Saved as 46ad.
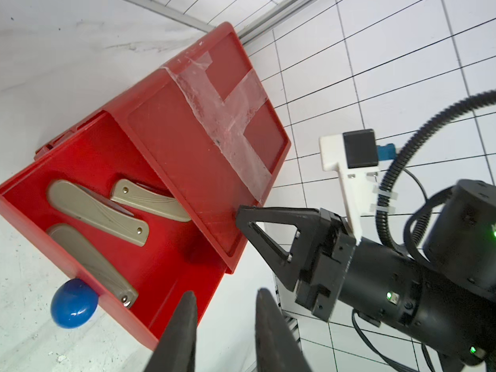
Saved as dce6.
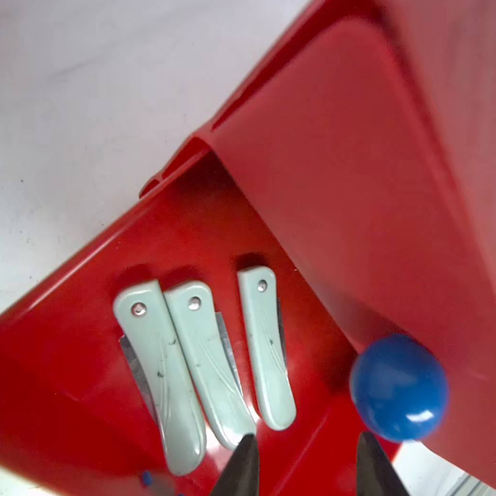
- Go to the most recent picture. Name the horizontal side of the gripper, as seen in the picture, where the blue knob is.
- right
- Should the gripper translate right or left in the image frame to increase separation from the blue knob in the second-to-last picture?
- right
